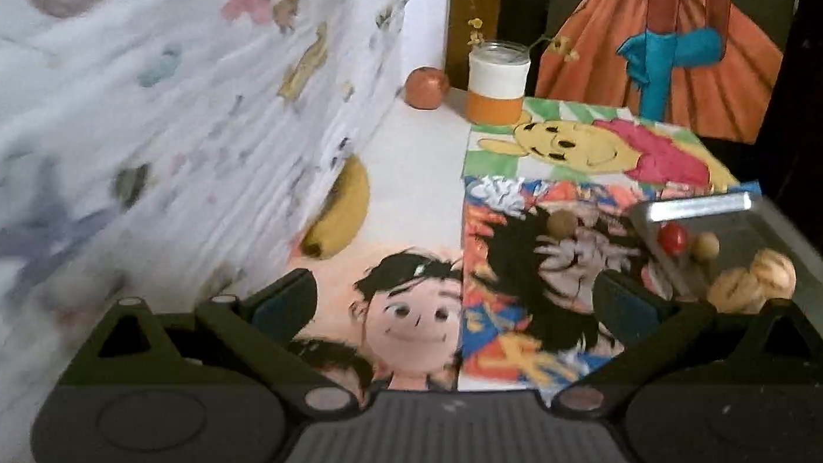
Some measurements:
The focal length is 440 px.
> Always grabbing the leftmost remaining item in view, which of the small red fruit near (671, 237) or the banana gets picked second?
the small red fruit
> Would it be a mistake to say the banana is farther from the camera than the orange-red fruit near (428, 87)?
yes
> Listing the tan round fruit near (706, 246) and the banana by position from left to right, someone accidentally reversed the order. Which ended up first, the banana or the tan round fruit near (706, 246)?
the tan round fruit
